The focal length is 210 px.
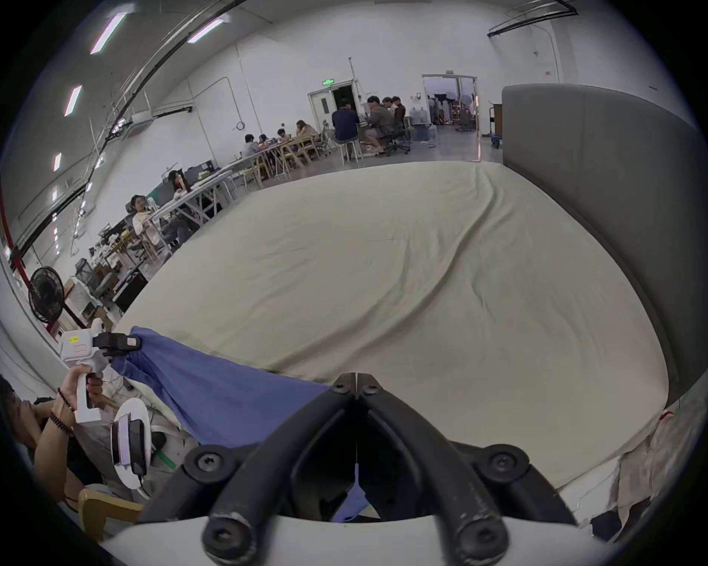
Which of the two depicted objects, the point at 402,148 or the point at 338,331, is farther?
the point at 402,148

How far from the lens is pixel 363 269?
0.492 metres

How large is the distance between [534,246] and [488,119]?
7.554m

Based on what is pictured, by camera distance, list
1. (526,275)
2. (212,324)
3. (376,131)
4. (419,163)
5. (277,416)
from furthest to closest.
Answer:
(376,131) → (419,163) → (212,324) → (526,275) → (277,416)

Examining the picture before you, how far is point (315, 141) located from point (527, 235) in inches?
229.65

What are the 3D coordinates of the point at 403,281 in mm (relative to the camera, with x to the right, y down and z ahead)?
(104, -4, 436)

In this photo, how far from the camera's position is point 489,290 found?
0.367 meters

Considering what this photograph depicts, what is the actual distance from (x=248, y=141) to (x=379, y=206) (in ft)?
16.851

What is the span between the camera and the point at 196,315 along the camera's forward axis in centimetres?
50.8

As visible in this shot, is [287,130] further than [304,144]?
Yes

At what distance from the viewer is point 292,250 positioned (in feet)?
2.073

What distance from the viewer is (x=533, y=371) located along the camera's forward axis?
232mm

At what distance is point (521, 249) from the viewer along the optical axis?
1.401ft

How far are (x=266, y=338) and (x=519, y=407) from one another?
0.459 metres

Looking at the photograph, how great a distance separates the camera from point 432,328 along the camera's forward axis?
1.116ft

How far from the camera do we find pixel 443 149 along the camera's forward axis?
3.742 m

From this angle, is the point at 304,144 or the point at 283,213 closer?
the point at 283,213

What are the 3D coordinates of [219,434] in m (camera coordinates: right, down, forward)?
(-0.225, 0.252, 0.247)

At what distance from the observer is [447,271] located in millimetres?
429

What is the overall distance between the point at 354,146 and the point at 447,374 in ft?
13.986

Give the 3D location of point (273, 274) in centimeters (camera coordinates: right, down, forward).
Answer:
(-22.1, -2.3, 56.0)

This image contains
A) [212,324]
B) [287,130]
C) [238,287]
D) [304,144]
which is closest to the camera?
[212,324]

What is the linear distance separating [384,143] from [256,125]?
5.078m
